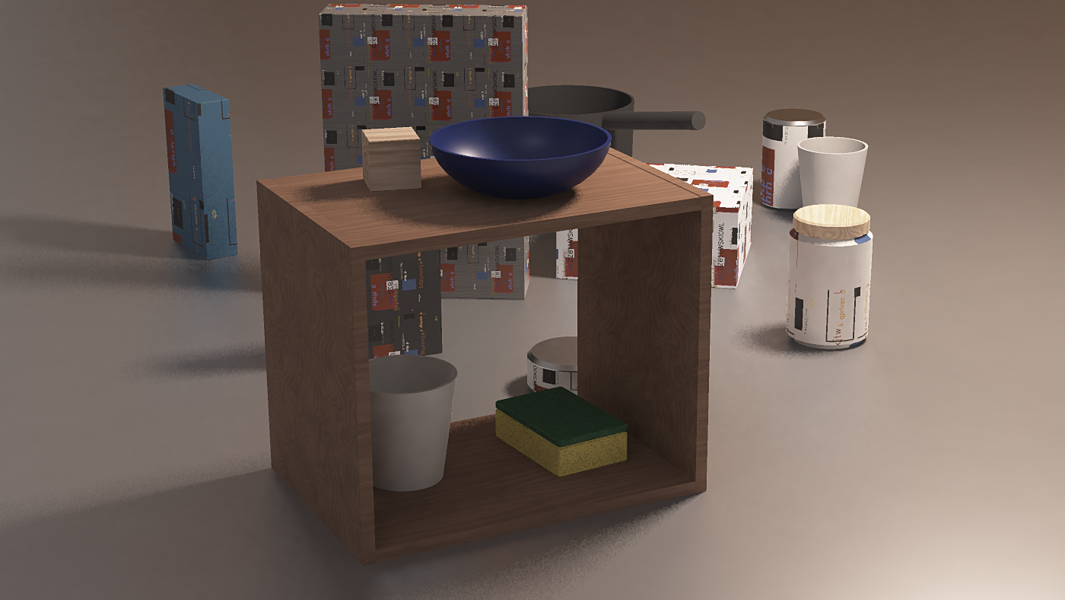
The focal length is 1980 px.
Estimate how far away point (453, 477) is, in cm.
160.2
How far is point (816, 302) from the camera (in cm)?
189.4
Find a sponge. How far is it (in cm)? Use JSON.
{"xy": [561, 431], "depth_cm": 160.7}
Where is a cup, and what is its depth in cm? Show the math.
Location: (410, 419)
Opposite edges: (413, 355), (413, 490)
Span in pixels = 490 - 355 = 135 px
Actual span ≈ 11.5 cm
Distance = focal length × actual span / span in pixels = 1980 × 11.5 / 135 = 168.7 cm
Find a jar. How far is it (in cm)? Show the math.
Location: (829, 276)
Opposite edges: (826, 348), (832, 204)
Span in pixels = √((832 - 826)² + (348 - 204)²) = 144 px
Actual span ≈ 14.0 cm
Distance = focal length × actual span / span in pixels = 1980 × 14.0 / 144 = 192.5 cm
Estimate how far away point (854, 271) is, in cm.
188.5
